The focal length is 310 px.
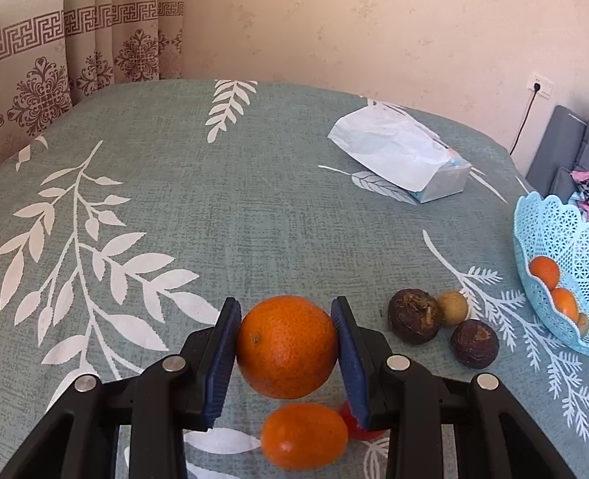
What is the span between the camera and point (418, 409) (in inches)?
2.29

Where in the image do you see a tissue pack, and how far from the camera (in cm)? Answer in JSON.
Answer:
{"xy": [403, 156], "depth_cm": 28.8}

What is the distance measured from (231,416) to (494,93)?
1432 mm

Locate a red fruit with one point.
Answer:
(365, 433)

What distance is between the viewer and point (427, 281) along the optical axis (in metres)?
0.233

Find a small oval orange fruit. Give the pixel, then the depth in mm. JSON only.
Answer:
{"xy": [305, 437], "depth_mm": 115}

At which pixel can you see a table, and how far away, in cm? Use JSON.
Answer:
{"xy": [190, 208], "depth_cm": 24.7}

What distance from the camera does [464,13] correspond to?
0.776 metres

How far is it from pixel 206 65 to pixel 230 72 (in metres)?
0.091

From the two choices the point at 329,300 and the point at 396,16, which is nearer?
the point at 329,300

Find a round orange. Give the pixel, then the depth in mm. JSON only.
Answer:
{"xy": [287, 347], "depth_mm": 94}

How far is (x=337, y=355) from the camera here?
104 millimetres

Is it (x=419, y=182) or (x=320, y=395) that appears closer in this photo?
(x=320, y=395)

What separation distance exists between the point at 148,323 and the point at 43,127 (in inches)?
16.94

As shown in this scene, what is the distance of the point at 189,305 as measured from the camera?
0.186 m

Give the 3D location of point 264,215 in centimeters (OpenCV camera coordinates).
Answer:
(-2.5, -2.1, 25.6)

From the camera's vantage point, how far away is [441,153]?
280 mm

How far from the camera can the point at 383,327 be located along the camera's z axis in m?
0.199

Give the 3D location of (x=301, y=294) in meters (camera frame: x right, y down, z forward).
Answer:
(0.005, 0.038, 0.209)

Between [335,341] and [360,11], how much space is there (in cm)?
109.8

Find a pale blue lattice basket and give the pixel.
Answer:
(586, 277)

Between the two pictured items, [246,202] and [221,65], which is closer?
[246,202]

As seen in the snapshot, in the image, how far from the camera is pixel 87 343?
0.491 ft
